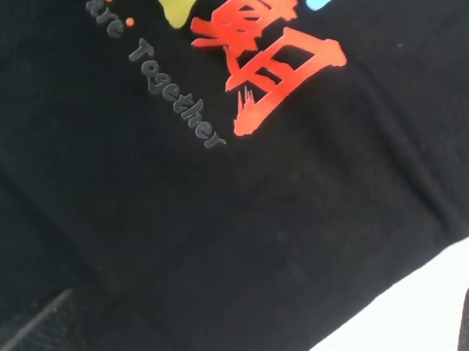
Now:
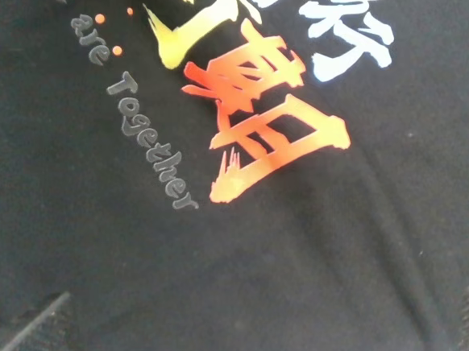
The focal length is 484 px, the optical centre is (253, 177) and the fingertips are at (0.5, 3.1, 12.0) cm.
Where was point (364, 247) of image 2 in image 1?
[373, 150]
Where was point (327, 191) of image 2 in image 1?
[333, 107]
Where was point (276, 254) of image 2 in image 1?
[300, 171]
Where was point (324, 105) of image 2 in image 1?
[318, 31]
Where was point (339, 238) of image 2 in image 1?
[351, 147]
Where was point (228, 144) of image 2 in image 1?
[241, 84]
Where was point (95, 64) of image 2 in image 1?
[114, 38]
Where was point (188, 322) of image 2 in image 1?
[237, 243]
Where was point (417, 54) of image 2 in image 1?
out of view
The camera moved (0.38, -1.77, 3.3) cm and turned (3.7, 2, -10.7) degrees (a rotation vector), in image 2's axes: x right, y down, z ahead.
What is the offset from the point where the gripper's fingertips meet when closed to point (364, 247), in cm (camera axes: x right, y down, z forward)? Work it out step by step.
In image 1: (373, 150)
Lens distortion: small
With the camera's turn undone = (373, 150) rotated by (-3.7, -2, 10.7) degrees = (355, 202)
Parallax in y = 202 − 247 = -45 px
Pixels from centre = 202 − 177 = 25 px
Depth = (focal length × move down − pixels from centre × move ahead) ÷ parallax = (484 × (-1.77) − 25 × 3.3) ÷ (-45) = (-856.68 − 82.5) ÷ (-45) = -939.18 ÷ (-45) = 20.9 cm
Right of the camera = (x − centre x) × depth ÷ focal length = (364 − 253) × 20.9 ÷ 484 = 4.8 cm
Down from the camera = (y − centre y) × depth ÷ focal length = (247 − 177) × 20.9 ÷ 484 = 3.0 cm
From the fingertips = (right, down, depth) − fingertips = (4.8, 3.0, 20.9) − (0.5, 3.1, 12.0) = (4.3, -0.1, 8.9) cm
Between the fingers? no
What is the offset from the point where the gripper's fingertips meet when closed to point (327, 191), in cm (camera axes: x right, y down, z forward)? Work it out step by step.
In image 1: (333, 107)
Lens distortion: small
With the camera's turn undone = (333, 107) rotated by (-3.7, -2, 10.7) degrees = (324, 153)
Parallax in y = 153 − 191 = -38 px
Pixels from centre = 153 − 177 = -24 px
Depth = (focal length × move down − pixels from centre × move ahead) ÷ parallax = (484 × (-1.77) − (-24) × 3.3) ÷ (-38) = (-856.68 − (-79.2)) ÷ (-38) = -777.48 ÷ (-38) = 20.5 cm
Right of the camera = (x − centre x) × depth ÷ focal length = (327 − 253) × 20.5 ÷ 484 = 3.1 cm
Down from the camera = (y − centre y) × depth ÷ focal length = (191 − 177) × 20.5 ÷ 484 = 0.6 cm
From the fingertips = (right, down, depth) − fingertips = (3.1, 0.6, 20.5) − (0.5, 3.1, 12.0) = (2.6, -2.5, 8.5) cm
Between the fingers? no
